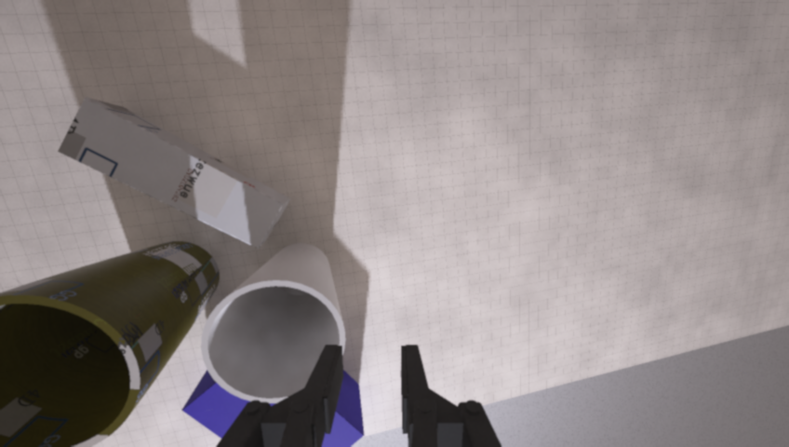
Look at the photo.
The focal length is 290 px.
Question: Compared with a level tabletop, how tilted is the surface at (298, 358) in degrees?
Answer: 84

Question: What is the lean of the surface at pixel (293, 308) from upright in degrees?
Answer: 6

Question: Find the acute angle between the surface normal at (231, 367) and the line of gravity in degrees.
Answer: 84

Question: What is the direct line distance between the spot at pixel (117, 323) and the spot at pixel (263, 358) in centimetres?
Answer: 7.6

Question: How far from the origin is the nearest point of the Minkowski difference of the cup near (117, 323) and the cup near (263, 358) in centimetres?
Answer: 2.0

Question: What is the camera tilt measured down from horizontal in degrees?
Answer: 74

